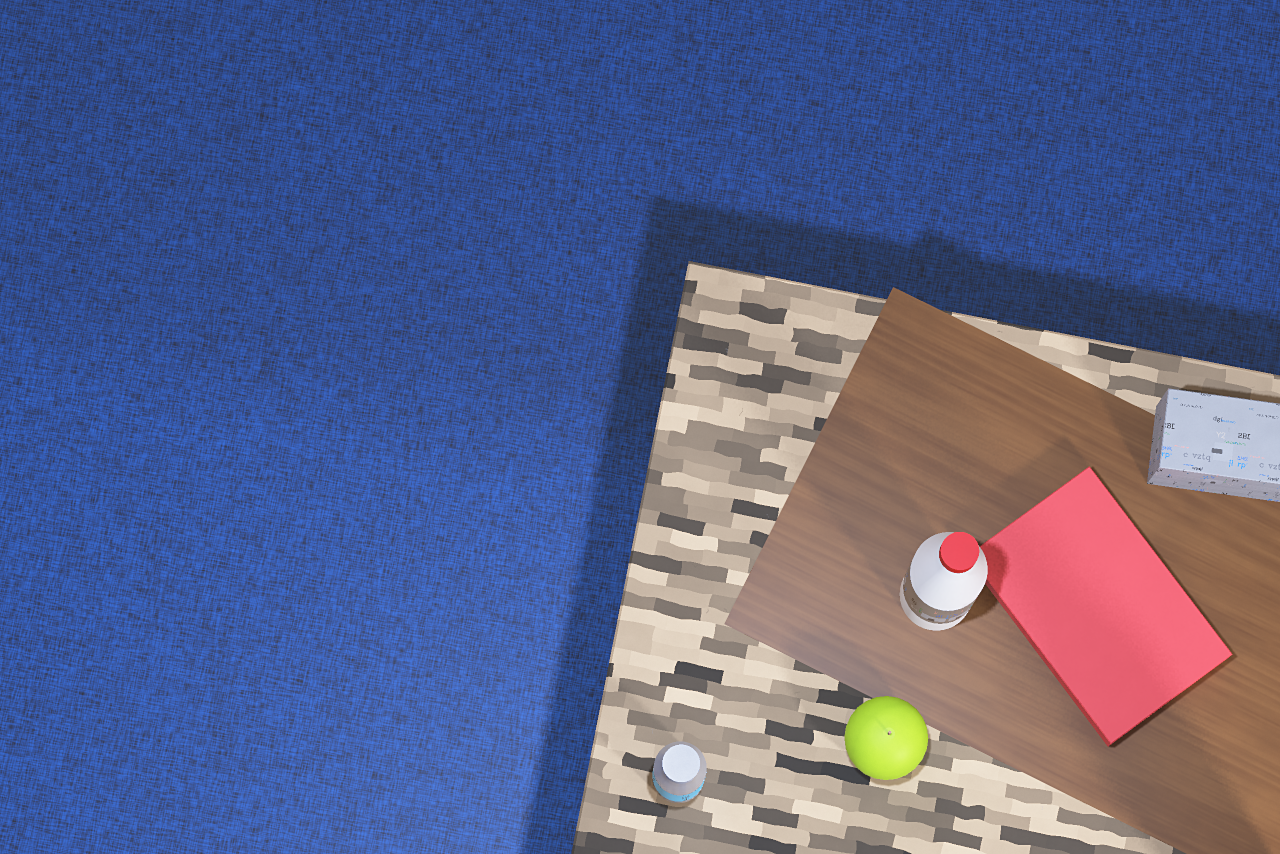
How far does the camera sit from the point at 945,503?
3.624 meters

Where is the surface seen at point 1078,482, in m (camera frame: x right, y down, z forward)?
(0.362, 0.046, 3.608)

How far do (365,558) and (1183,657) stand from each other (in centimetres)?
98.7

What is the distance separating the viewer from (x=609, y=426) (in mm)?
4289

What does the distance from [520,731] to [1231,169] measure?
0.901 m

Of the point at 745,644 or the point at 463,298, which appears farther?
the point at 463,298

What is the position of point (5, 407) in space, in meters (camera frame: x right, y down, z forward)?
(-0.622, -0.019, 4.284)

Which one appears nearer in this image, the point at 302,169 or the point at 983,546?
the point at 983,546

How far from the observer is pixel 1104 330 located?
4314mm

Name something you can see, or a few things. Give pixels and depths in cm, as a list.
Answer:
- bottle (679, 772): 347.4 cm

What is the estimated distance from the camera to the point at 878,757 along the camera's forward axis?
3527mm

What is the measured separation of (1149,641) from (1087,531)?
104 millimetres

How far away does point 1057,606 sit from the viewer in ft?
11.773

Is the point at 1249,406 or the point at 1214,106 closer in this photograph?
the point at 1249,406

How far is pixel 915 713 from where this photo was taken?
3.543 m

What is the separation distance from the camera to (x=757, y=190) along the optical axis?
14.224ft

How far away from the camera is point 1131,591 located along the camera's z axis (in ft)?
11.784

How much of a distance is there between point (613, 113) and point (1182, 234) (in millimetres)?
577
